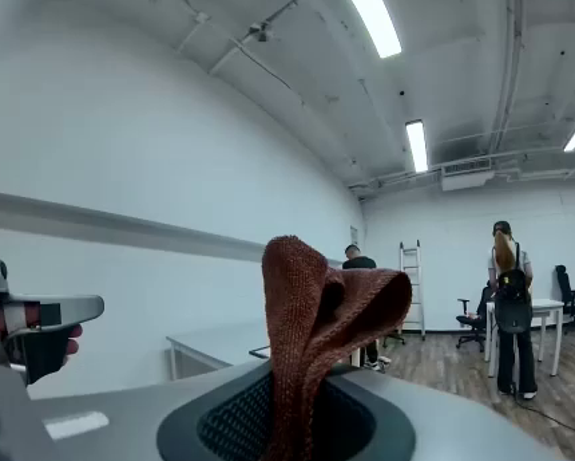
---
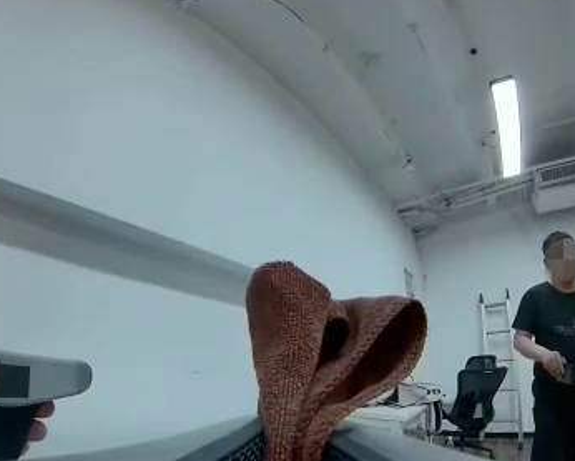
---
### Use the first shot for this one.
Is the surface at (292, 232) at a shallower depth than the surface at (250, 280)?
no

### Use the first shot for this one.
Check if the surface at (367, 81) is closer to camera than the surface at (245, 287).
no

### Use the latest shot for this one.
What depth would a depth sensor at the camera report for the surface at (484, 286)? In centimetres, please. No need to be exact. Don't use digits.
two hundred seventy-five centimetres

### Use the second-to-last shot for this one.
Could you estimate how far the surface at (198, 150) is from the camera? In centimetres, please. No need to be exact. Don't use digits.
one hundred fifty-three centimetres

